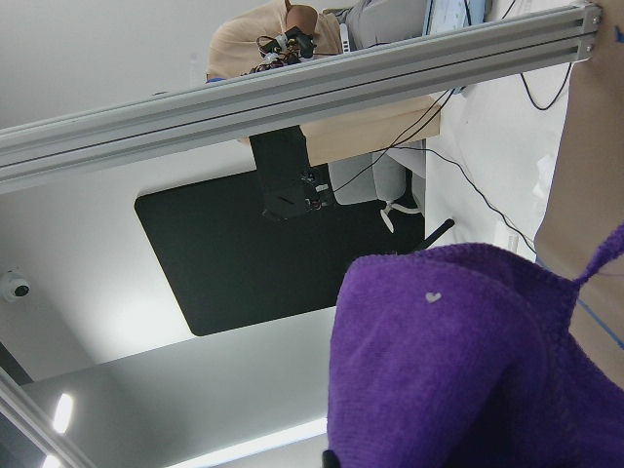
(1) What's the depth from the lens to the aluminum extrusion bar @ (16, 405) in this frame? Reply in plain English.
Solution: From where the picture was taken, the aluminum extrusion bar @ (16, 405) is about 707mm away.
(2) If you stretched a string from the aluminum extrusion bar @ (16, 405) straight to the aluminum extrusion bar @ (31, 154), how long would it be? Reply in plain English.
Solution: The Euclidean distance from the aluminum extrusion bar @ (16, 405) to the aluminum extrusion bar @ (31, 154) measures 454mm.
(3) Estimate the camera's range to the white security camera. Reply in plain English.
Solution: The white security camera sits 2766mm from the camera.
